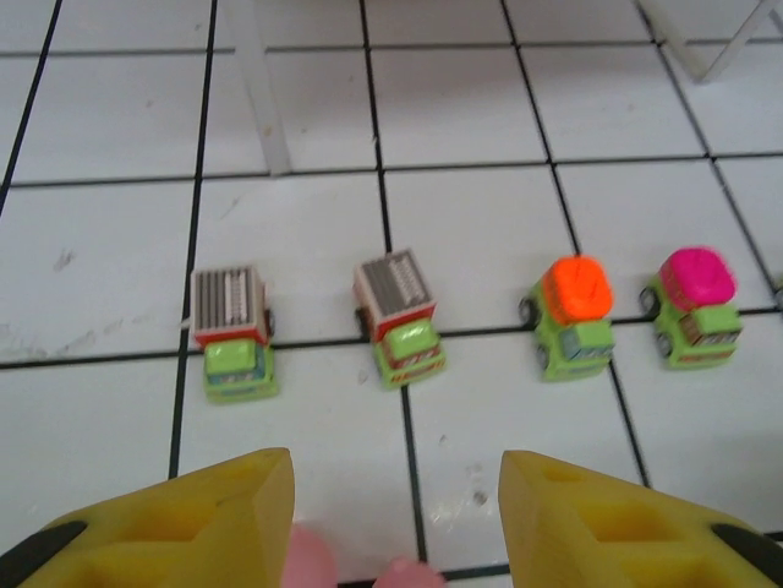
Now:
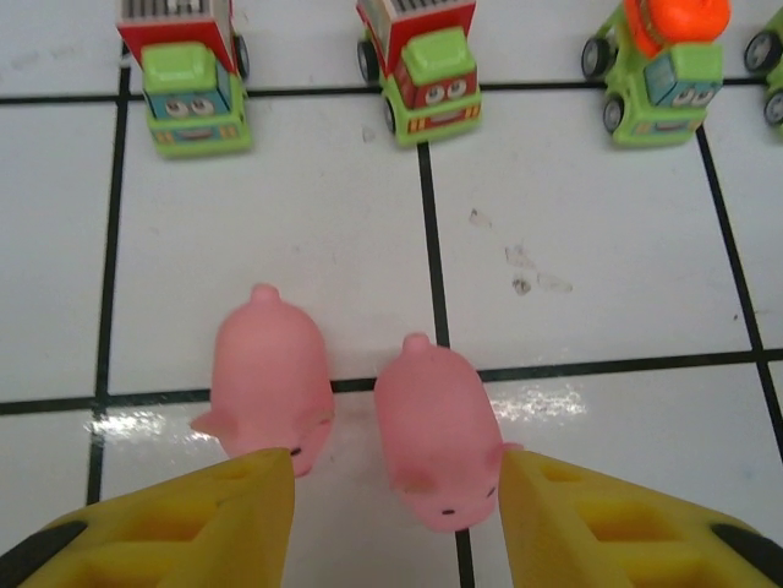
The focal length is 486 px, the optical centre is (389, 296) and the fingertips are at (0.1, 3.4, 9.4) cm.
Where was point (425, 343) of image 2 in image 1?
[407, 564]
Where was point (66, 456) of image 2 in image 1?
out of view
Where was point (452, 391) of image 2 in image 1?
out of view
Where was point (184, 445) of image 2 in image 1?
out of view
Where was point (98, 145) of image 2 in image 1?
[164, 392]
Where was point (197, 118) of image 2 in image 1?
[240, 382]
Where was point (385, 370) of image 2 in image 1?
[379, 582]
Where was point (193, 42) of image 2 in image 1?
[241, 339]
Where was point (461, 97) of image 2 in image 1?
[430, 358]
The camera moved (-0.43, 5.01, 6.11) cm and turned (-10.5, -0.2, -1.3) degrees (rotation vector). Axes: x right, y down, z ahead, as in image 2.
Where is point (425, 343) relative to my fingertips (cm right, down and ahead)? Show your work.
Same point in image 1: (407, 564)
Lens distortion: small
Corrected for the turn = (407, 564) rotated by (10.5, 0.2, 1.3) degrees = (403, 458)
Disparity in y = 458 − 343 = 115 px
Pixels from centre = 458 − 296 = 162 px
Depth = (focal length × move down − pixels from centre × move ahead) / disparity = (486 × 5.01 − 162 × 6.11) / 115 = (2434.86 − 989.82) / 115 = 1445.04 / 115 = 12.6 cm
Right of the camera = (x − centre x) × depth / focal length = (425 − 389) × 12.6 / 486 = 0.9 cm
Down from the camera = (y − centre y) × depth / focal length = (343 − 296) × 12.6 / 486 = 1.2 cm
Offset = (right, down, depth) − fingertips = (0.9, 1.2, 12.6) − (0.1, 3.4, 9.4) = (0.8, -2.2, 3.2) cm
Between the fingers? no
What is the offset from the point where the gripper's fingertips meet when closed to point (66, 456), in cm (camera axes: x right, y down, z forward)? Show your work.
Same point in image 1: out of view, so can't triangulate
Depth ≈ 13.3 cm
Right of the camera ≈ -9.0 cm
Down from the camera ≈ 4.4 cm
Offset = (right, down, depth) − fingertips = (-9.0, 4.4, 13.3) − (0.1, 3.4, 9.4) = (-9.1, 1.0, 3.9) cm
Between the fingers? no
